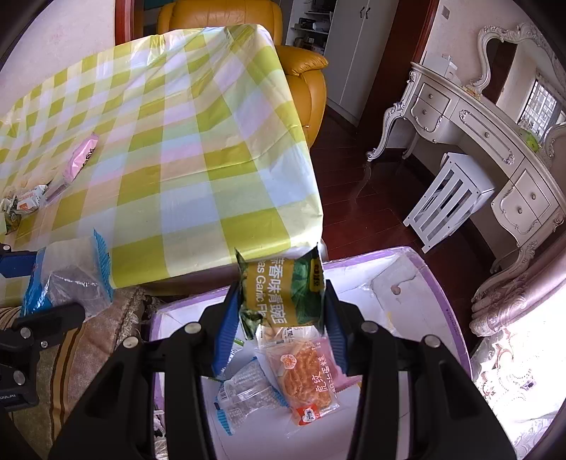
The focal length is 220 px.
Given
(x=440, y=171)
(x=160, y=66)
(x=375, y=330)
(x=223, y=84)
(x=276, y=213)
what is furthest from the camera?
(x=440, y=171)

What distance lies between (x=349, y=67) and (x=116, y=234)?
2.100 meters

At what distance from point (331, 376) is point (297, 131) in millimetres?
280

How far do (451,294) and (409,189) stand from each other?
2.556 ft

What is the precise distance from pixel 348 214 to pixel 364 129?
0.832 metres

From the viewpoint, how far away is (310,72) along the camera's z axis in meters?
0.859

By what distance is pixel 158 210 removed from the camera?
194 millimetres

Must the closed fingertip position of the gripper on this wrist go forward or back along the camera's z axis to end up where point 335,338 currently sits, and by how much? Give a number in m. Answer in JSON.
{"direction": "back", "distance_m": 0.045}

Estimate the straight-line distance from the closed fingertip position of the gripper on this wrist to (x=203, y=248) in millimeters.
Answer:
87

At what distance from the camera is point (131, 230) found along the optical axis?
175mm

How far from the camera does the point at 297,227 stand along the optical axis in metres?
0.206

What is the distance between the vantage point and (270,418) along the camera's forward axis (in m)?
0.184

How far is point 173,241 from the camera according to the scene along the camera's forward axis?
17.7 centimetres

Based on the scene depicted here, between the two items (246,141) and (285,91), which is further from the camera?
(246,141)

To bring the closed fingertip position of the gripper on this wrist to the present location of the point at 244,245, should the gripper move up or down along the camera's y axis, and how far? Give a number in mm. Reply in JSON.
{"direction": "up", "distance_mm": 26}

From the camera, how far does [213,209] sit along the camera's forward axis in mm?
203

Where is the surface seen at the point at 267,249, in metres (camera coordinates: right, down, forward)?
(-0.013, 0.015, 0.195)

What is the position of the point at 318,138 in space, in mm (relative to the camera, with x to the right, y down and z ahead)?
(265, -693, 1487)

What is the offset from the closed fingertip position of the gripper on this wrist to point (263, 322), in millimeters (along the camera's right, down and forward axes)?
(-11, 8, -27)

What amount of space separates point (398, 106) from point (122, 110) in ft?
4.404

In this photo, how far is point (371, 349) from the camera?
64 mm

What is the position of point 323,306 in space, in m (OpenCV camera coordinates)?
(0.021, 0.038, 0.106)

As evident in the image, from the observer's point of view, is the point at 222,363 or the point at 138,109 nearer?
the point at 222,363

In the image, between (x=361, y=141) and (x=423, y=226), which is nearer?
(x=423, y=226)

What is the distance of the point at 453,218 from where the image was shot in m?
0.779

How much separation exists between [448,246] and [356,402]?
1262 millimetres

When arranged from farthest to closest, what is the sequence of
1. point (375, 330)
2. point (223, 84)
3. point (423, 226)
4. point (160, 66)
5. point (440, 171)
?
1. point (423, 226)
2. point (440, 171)
3. point (160, 66)
4. point (223, 84)
5. point (375, 330)
